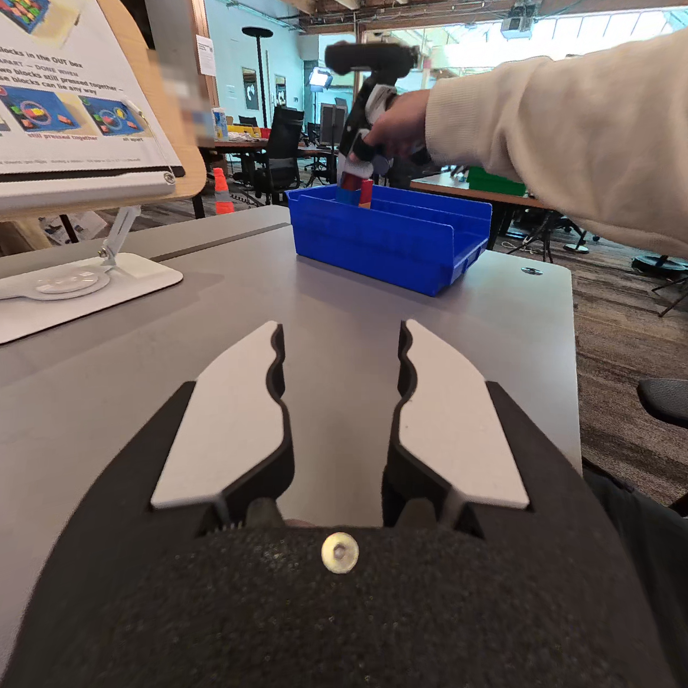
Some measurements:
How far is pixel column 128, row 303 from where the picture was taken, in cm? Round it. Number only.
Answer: 37
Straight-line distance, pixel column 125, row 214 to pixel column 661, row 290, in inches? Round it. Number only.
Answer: 141
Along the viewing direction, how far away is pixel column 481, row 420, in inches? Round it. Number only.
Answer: 3
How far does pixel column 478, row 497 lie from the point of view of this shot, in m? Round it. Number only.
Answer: 0.06
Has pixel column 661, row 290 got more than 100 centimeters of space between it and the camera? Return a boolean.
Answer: true
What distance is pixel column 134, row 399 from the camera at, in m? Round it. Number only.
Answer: 0.24
